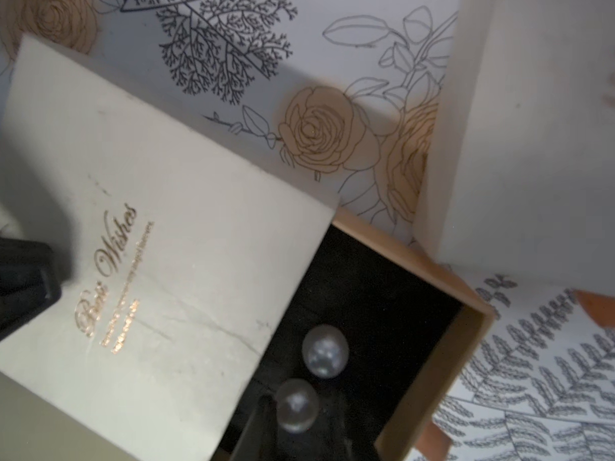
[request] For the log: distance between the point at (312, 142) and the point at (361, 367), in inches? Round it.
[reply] 3 in.
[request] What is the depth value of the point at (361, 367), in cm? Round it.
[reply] 11 cm.
